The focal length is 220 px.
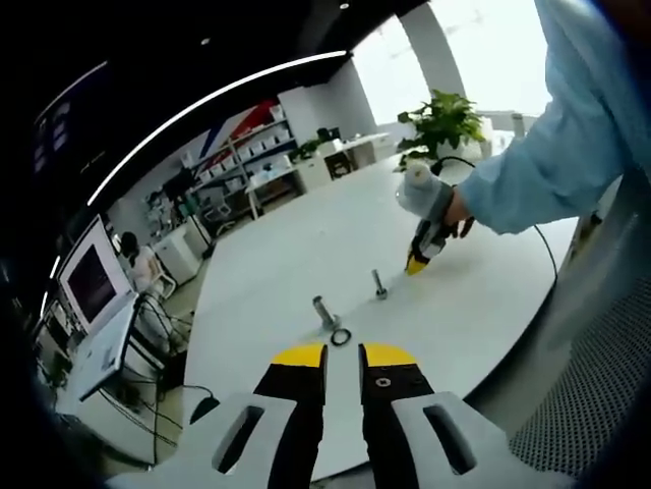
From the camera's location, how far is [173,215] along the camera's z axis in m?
3.51

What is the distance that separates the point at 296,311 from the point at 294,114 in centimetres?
582.1

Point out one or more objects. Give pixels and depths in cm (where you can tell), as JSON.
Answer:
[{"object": "potted plant", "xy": [442, 122], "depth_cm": 72.9}, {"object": "black cable", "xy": [550, 255]}, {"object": "thicker stud", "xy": [326, 311], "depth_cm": 33.6}, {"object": "dark washer", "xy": [340, 336], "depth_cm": 33.2}, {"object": "thin threaded stud", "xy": [379, 284], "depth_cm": 36.5}]

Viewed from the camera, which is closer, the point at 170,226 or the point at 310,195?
the point at 310,195

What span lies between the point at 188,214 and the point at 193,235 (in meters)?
0.41

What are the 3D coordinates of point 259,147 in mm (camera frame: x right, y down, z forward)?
(-2041, -2594, 4791)

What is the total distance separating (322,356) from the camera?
9.3 cm

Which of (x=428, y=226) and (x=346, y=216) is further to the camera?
(x=346, y=216)

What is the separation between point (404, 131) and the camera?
3462 millimetres

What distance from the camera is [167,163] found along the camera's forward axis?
13.372ft

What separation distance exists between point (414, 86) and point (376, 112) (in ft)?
4.38

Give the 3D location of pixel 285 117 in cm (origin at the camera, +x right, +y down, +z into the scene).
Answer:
(-142.6, -343.3, 475.4)

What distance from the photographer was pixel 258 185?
10.063 ft

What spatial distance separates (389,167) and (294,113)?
16.498ft

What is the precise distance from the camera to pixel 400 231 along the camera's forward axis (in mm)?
535

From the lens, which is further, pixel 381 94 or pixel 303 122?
pixel 303 122

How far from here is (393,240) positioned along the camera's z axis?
51.0 cm

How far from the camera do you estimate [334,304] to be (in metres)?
0.40
